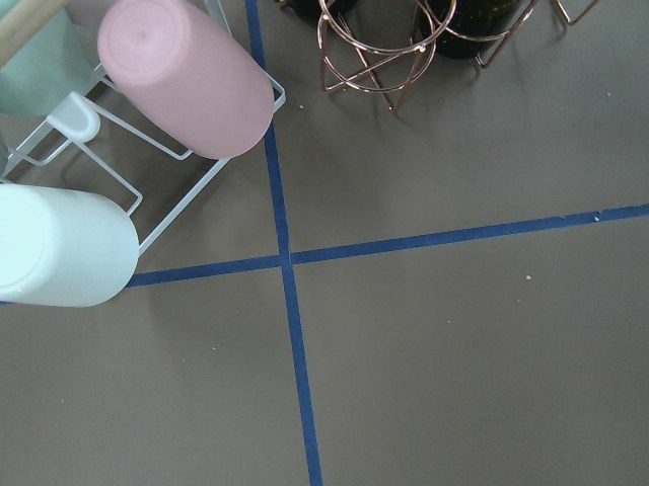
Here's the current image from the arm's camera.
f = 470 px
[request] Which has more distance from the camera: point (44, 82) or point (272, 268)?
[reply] point (272, 268)
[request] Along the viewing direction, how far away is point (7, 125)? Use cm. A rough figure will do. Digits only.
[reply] 39
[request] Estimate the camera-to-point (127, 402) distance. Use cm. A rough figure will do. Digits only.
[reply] 38
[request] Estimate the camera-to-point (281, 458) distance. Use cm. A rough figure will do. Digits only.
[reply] 38
